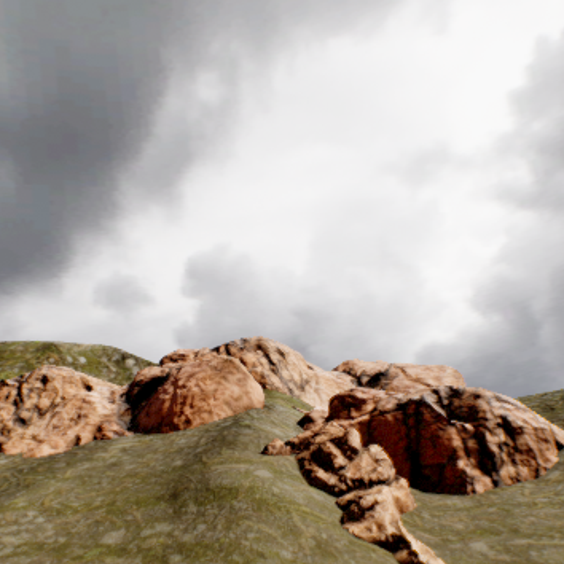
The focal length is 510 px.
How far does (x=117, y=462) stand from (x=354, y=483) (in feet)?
40.7

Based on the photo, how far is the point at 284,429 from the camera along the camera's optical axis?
97.5 ft

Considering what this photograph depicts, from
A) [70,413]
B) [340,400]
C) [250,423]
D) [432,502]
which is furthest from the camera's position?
[70,413]

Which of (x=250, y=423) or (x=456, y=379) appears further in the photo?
(x=456, y=379)

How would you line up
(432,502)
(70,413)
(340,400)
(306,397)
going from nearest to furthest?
1. (432,502)
2. (340,400)
3. (70,413)
4. (306,397)

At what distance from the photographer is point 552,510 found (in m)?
20.2

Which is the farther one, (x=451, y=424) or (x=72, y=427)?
(x=72, y=427)

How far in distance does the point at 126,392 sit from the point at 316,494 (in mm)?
21942

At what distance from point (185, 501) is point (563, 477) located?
17.9 meters

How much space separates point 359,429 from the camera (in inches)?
1099

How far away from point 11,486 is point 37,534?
6.80 meters

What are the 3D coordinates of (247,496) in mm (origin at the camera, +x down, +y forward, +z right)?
(7972, 17617, -1262)

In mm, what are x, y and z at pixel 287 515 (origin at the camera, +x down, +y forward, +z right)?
(8160, 16561, 191)

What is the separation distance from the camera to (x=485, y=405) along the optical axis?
27.2 metres

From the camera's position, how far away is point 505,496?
22.6 m

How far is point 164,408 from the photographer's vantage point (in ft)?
105

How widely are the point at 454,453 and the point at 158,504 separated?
14964mm

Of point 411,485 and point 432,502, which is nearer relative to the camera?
point 432,502

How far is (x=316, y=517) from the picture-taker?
17019mm

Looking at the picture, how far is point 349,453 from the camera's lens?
21.5 m

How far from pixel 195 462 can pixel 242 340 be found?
136ft

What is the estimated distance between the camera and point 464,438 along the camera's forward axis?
2559 cm

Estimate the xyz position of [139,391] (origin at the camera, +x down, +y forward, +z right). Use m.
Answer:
(8.46, 36.81, -10.76)
